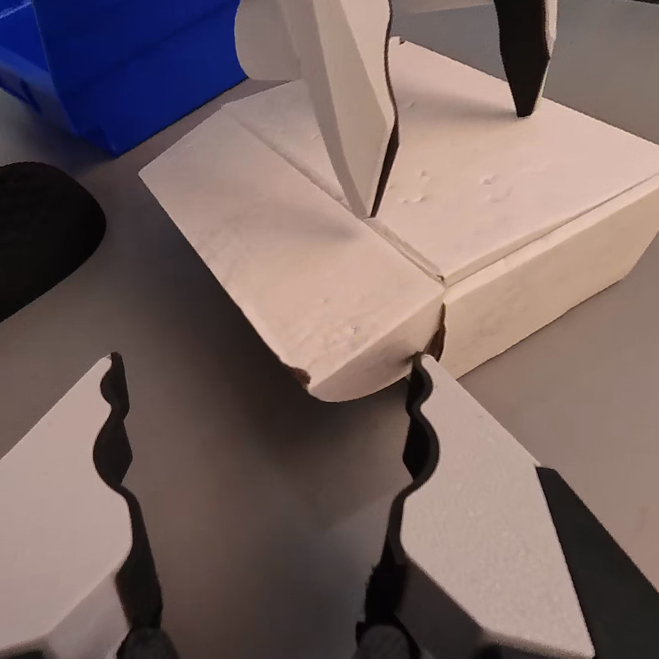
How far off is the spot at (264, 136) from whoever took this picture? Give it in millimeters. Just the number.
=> 204
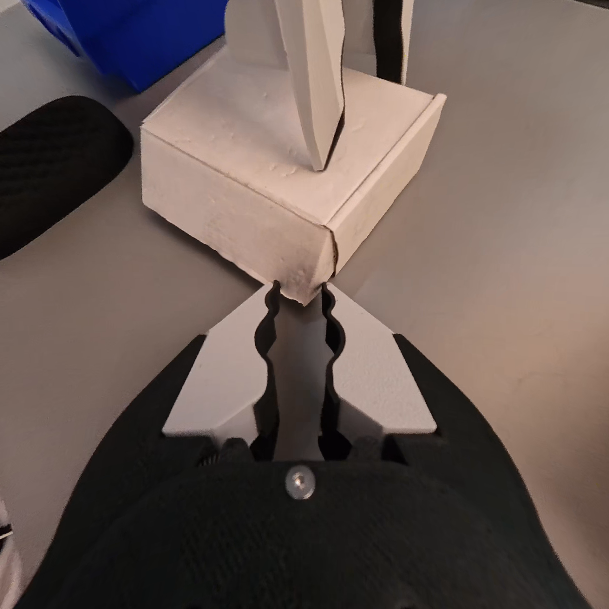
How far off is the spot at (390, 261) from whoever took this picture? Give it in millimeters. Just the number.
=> 171
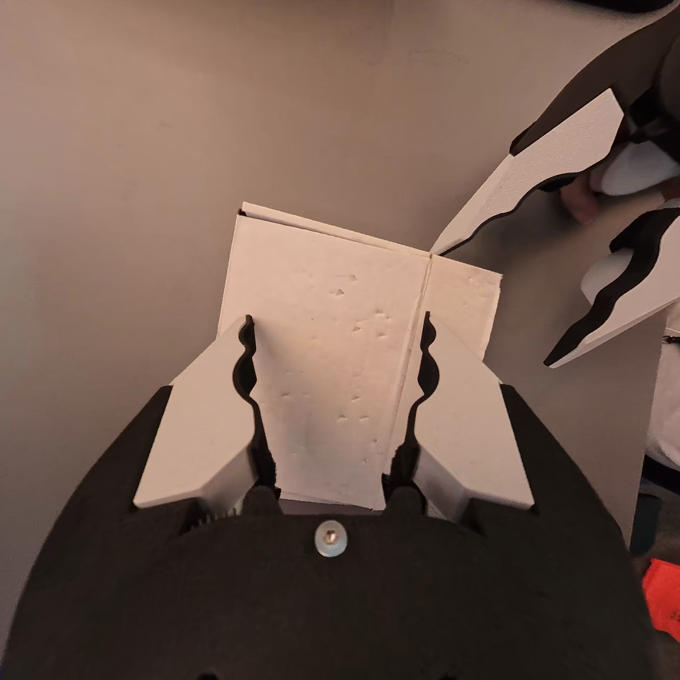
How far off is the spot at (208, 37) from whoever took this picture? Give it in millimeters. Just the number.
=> 181
